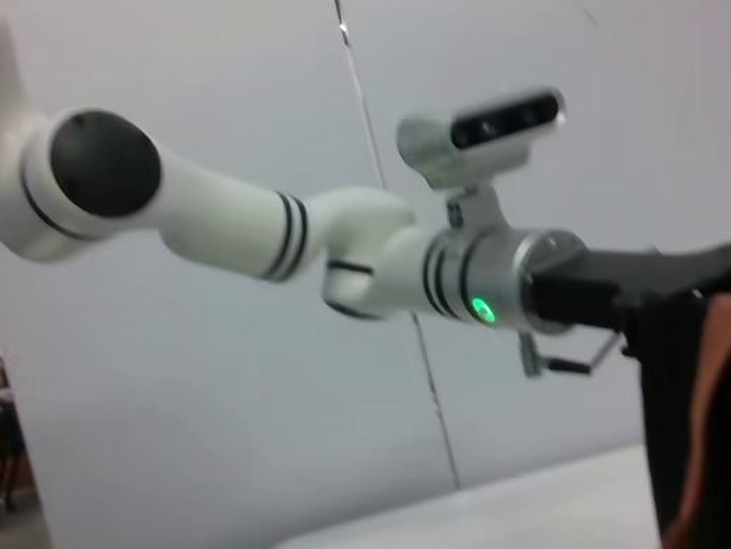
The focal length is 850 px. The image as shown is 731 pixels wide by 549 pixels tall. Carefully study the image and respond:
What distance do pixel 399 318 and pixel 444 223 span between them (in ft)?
0.343

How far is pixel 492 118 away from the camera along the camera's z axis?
0.483 metres

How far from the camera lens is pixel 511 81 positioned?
0.840 meters

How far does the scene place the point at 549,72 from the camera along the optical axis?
0.843 m

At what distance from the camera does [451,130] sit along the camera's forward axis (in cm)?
47.9

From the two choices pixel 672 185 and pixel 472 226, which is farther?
pixel 672 185

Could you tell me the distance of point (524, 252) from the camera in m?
0.467

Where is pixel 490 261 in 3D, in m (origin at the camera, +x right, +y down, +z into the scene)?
(0.072, -0.008, 0.483)

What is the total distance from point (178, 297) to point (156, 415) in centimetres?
11.6

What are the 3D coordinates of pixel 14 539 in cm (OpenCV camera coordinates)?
(-153.3, 116.1, 374.6)

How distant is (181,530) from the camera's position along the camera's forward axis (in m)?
0.830

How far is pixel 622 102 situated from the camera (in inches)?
33.44

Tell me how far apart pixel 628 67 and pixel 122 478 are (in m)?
0.639

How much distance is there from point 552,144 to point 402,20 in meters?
0.192

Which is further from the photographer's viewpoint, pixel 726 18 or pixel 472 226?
pixel 726 18

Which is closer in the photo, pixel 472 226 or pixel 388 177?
pixel 472 226

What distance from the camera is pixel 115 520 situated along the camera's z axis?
0.826 meters

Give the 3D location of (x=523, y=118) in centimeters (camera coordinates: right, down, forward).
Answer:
(9.0, -8.9, 48.6)

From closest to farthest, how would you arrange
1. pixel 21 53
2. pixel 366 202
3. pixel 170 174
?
1. pixel 170 174
2. pixel 366 202
3. pixel 21 53

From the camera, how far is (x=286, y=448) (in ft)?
2.742

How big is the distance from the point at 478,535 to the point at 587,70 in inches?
18.10

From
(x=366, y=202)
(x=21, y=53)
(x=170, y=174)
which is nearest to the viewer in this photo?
(x=170, y=174)

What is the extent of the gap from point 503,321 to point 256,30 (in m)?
0.469
